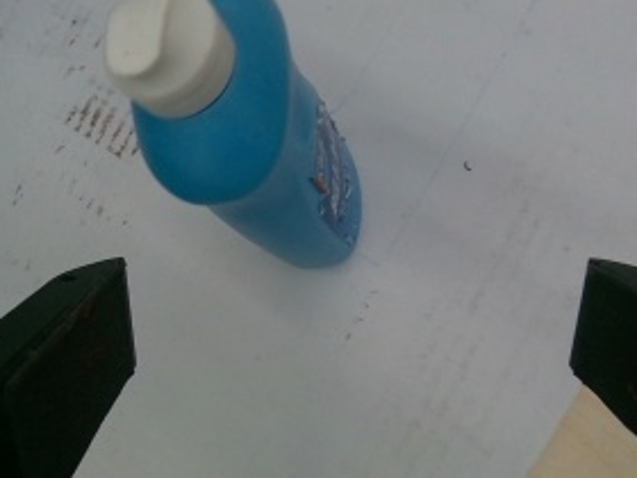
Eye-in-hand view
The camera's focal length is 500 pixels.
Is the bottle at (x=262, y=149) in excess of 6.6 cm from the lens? yep
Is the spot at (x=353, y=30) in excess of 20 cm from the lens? yep
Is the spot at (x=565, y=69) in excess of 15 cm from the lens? yep
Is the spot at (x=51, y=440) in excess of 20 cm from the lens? nope
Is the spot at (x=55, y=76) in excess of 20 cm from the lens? yep
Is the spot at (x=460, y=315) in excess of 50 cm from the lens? nope
